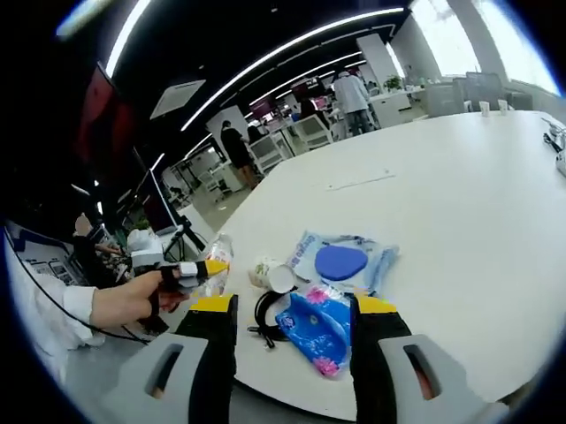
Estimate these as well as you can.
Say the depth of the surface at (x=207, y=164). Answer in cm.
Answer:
504.0
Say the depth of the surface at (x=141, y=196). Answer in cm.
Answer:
64.4
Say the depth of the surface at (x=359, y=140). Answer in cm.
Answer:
90.7
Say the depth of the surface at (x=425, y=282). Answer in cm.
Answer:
21.7
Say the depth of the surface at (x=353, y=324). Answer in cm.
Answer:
8.8
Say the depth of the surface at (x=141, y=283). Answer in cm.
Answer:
20.3
